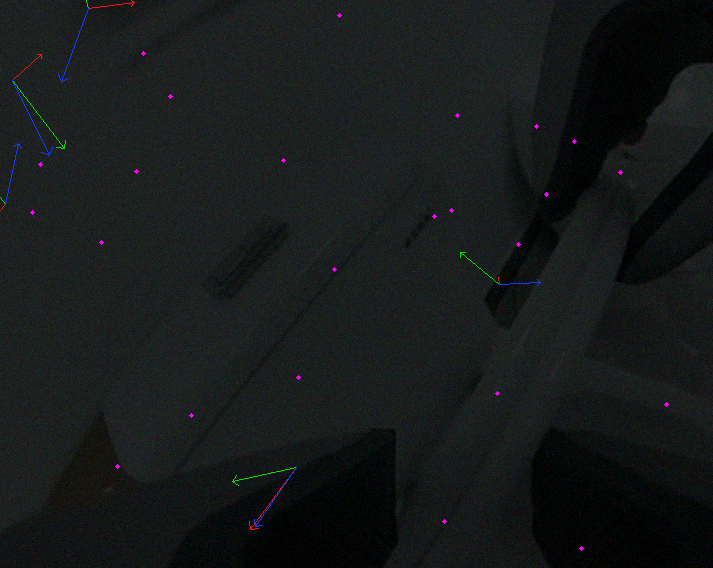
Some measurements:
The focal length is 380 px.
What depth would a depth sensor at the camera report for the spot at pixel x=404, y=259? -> Approximately 37.1 cm
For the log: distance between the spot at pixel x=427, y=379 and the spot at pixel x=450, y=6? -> Approximately 70.1 cm
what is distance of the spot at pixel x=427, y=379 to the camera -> Approximately 42.7 cm
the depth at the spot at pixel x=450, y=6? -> Approximately 63.6 cm
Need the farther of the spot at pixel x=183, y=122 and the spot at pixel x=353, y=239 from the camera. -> The spot at pixel x=183, y=122
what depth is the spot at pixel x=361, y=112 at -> Approximately 59.7 cm
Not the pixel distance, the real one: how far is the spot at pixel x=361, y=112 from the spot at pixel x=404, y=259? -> Approximately 34.3 cm
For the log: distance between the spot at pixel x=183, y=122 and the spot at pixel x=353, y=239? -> Approximately 28.6 cm
